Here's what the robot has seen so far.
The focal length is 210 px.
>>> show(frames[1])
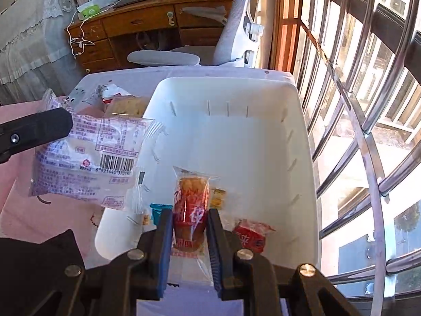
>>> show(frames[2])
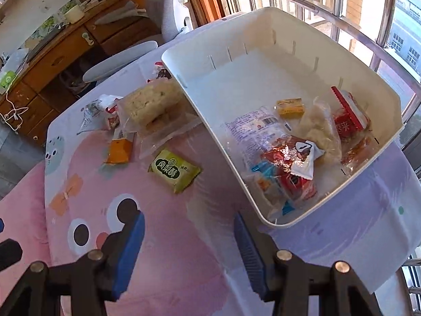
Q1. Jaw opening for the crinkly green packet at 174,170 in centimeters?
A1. 4.2

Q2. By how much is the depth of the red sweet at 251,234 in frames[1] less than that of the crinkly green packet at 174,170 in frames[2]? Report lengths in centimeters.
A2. 5.6

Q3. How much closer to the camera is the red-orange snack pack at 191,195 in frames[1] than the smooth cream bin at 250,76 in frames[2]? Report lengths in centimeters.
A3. 22.4

